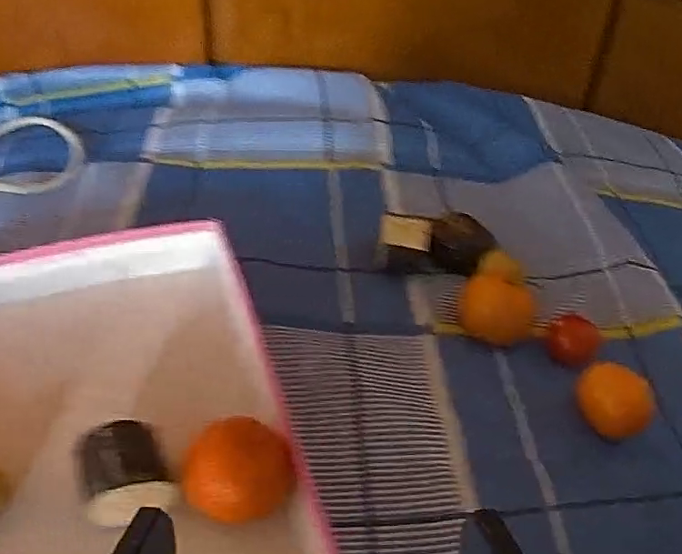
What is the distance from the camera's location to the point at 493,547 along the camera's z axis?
0.09m

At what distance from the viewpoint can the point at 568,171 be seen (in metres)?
0.40

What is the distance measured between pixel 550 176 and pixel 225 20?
1.022 ft

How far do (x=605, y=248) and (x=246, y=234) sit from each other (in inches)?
9.06

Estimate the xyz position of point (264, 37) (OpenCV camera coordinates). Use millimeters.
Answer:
(-68, -224, 482)

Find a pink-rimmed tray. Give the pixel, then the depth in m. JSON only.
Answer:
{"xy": [248, 317], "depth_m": 0.239}

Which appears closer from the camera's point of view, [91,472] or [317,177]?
[91,472]

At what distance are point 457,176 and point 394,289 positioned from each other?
142 mm

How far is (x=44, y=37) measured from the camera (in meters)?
0.44

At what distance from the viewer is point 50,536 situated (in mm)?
177

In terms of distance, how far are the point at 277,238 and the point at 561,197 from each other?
0.20m

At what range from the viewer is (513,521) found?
0.20m

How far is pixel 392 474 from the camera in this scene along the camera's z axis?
219 mm

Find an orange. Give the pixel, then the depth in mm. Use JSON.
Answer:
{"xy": [239, 466], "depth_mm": 180}

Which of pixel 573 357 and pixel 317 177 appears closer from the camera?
pixel 573 357

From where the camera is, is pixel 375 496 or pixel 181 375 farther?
pixel 181 375

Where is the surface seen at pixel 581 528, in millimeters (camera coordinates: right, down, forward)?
(104, 102, 203)

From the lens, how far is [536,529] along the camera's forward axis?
0.20m

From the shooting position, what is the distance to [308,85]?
18.37 inches
